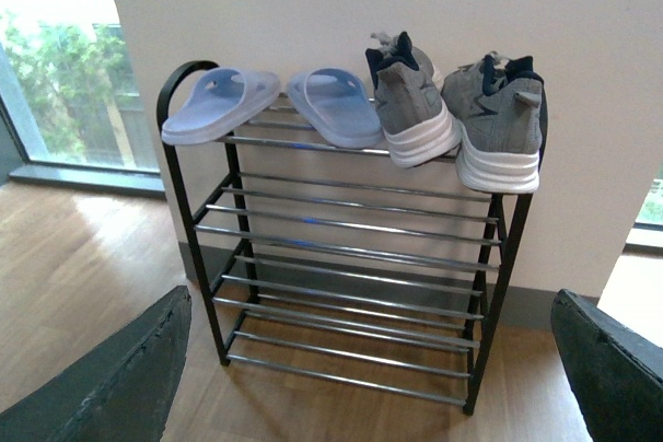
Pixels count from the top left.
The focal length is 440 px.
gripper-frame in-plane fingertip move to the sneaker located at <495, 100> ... Right 14.0 cm, then down 5.1 cm.
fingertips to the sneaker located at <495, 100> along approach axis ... 32.6 cm.
